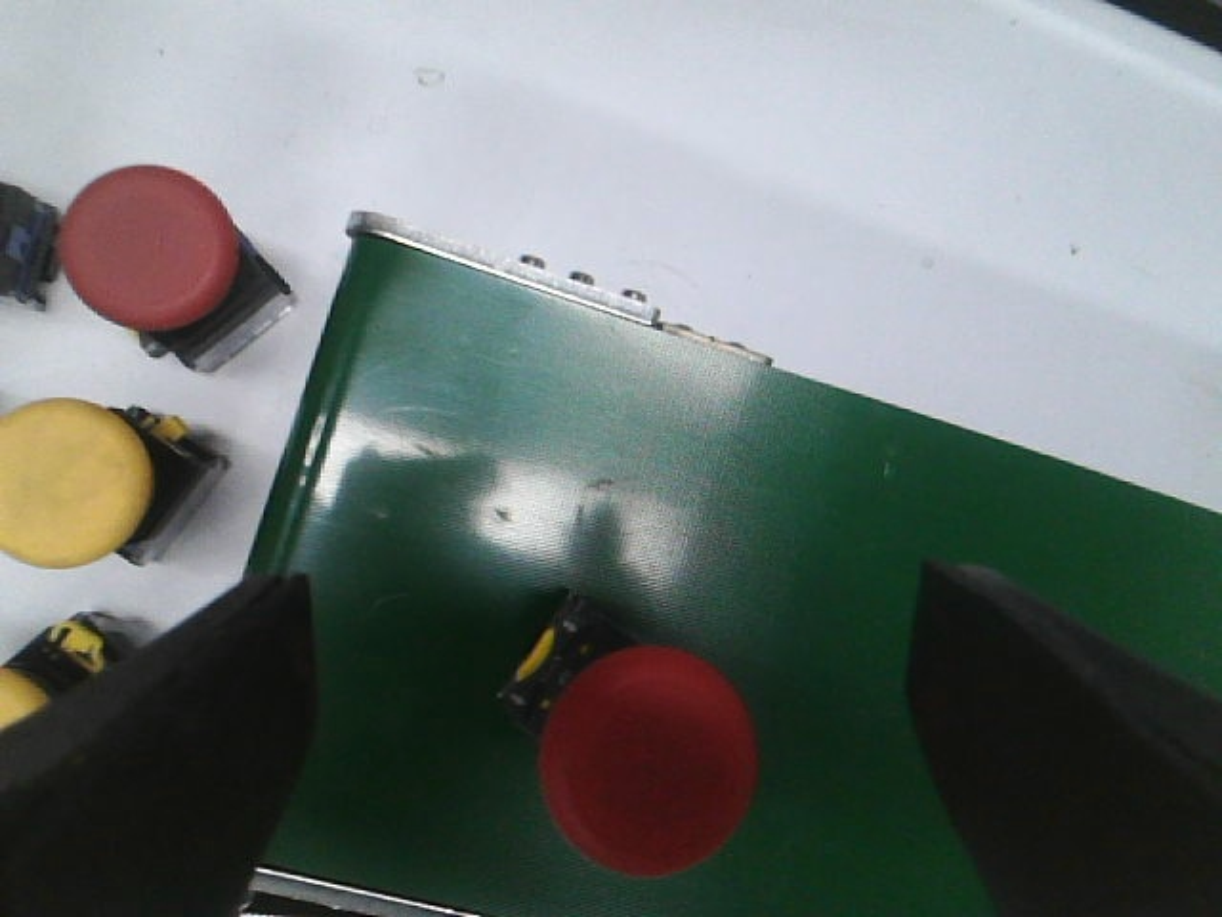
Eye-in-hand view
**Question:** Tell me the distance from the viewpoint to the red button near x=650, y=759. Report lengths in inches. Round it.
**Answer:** Approximately 6 inches.

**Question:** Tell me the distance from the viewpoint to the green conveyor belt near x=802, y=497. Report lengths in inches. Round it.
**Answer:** Approximately 10 inches.

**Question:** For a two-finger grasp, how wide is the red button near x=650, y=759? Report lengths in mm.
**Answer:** Approximately 39 millimeters.

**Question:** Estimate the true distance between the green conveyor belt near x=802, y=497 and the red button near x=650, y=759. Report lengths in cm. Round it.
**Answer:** approx 10 centimeters

